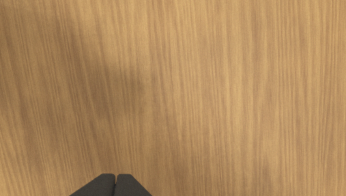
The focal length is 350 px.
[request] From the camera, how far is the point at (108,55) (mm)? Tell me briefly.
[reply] The z-distance from the camera to the point at (108,55) is 204 millimeters.
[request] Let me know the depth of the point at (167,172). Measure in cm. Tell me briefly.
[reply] The distance between the lens and the point at (167,172) is 22.6 centimeters.
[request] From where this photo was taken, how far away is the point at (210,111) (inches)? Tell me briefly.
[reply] The depth of the point at (210,111) is 8.6 inches.
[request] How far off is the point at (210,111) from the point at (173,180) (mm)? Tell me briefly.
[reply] Between the point at (173,180) and the point at (210,111), the distance is 50 millimeters.
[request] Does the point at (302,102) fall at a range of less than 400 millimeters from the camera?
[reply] Yes.
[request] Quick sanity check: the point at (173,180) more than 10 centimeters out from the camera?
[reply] Yes.
